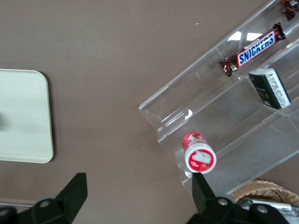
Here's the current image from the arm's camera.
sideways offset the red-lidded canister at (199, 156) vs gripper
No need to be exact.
9 cm right
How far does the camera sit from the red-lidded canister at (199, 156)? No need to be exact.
32 cm
